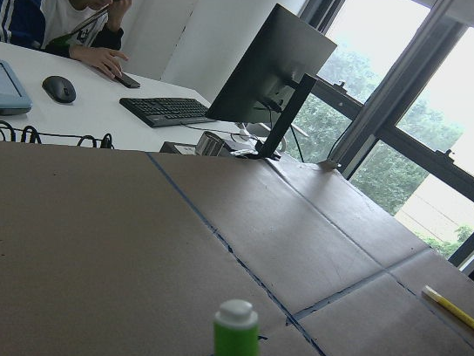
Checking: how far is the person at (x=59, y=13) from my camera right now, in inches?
around 50.6in
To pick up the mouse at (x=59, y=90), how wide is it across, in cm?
around 8.8cm
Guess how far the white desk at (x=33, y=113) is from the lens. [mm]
around 894mm
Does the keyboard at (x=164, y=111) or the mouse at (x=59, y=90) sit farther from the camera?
the keyboard
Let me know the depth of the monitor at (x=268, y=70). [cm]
around 107.5cm
